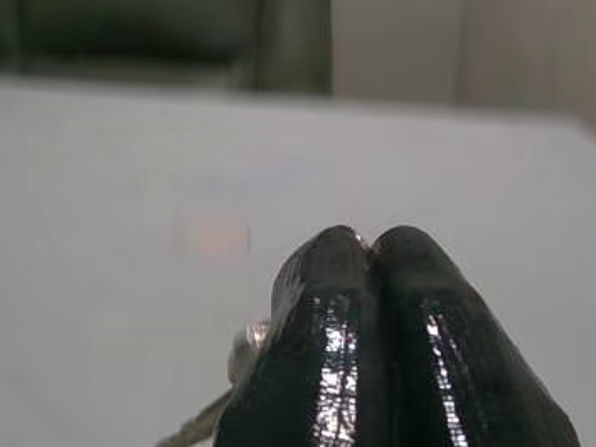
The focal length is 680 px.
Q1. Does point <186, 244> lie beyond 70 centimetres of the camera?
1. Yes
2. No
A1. 2. No

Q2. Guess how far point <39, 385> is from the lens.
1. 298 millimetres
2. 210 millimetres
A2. 1. 298 millimetres

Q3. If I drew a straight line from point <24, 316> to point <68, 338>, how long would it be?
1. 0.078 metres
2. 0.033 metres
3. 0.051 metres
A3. 2. 0.033 metres

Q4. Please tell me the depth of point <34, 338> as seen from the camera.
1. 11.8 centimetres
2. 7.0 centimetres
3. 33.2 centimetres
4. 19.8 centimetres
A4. 3. 33.2 centimetres

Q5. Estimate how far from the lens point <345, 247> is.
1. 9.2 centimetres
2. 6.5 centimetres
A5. 1. 9.2 centimetres

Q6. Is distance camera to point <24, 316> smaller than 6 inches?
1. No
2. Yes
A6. 1. No

